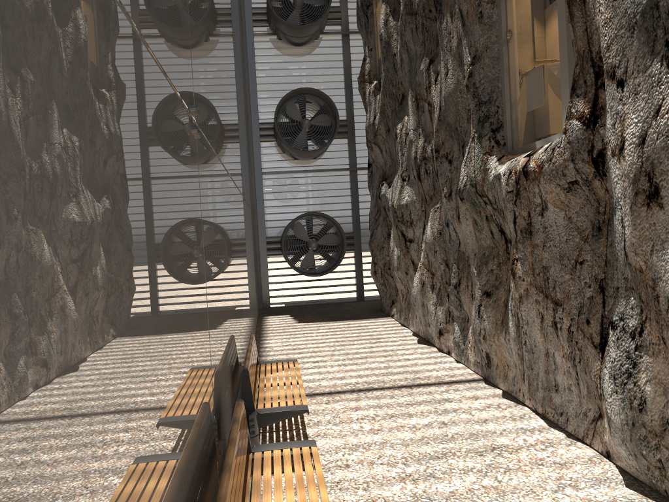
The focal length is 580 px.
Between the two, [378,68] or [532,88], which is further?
[378,68]

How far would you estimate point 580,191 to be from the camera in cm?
470

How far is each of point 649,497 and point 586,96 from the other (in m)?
2.90

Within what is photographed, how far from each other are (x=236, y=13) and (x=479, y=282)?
7310 mm

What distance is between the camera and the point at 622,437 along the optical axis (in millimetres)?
3989

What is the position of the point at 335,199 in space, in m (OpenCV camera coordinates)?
(0.03, -1.42, 15.80)

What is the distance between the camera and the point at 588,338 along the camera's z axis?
15.1 feet

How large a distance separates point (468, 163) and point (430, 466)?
11.6ft

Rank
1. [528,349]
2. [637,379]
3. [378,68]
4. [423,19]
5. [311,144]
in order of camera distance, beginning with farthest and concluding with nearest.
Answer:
1. [311,144]
2. [378,68]
3. [423,19]
4. [528,349]
5. [637,379]

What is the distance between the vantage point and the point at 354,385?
7.07 metres

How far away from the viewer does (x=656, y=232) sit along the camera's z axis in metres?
3.55

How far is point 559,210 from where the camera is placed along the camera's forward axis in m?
4.96

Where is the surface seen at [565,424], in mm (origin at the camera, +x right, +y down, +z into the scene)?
(2043, 1534, 5125)

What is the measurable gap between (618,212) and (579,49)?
145 cm

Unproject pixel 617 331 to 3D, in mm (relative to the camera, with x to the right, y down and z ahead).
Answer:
(2038, 581, 4168)

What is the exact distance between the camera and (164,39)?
236 cm

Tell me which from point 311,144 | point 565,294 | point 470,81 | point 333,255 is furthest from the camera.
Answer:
point 333,255

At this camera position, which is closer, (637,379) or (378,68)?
(637,379)

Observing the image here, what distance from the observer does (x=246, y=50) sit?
49.9ft

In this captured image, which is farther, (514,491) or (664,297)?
(514,491)

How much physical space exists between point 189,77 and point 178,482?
207 centimetres

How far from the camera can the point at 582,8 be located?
174 inches

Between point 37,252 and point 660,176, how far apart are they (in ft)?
11.7
